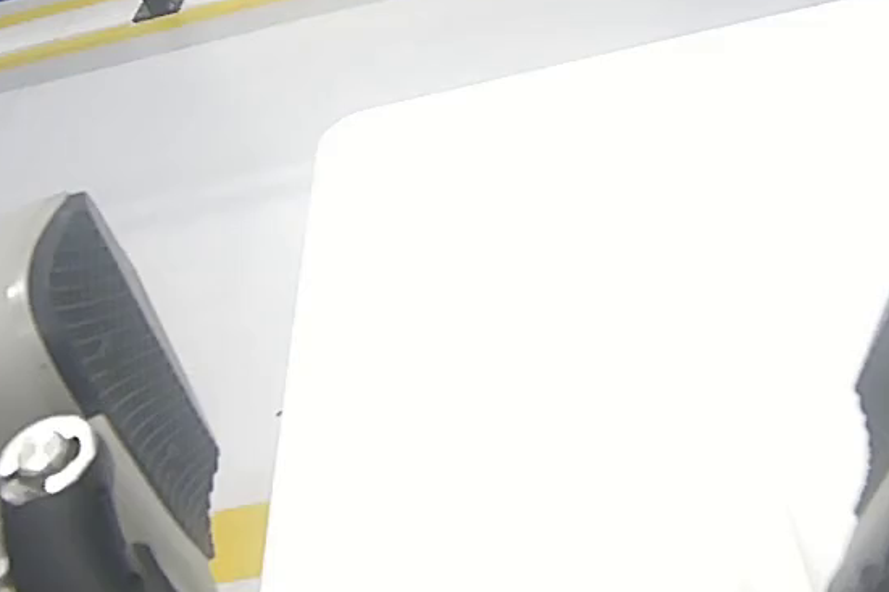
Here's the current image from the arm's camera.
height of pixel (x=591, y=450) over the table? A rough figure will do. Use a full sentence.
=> Measured up from the table, pixel (x=591, y=450) is at 0 mm.
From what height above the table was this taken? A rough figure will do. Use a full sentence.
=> The lens's height over the table is 276 mm.
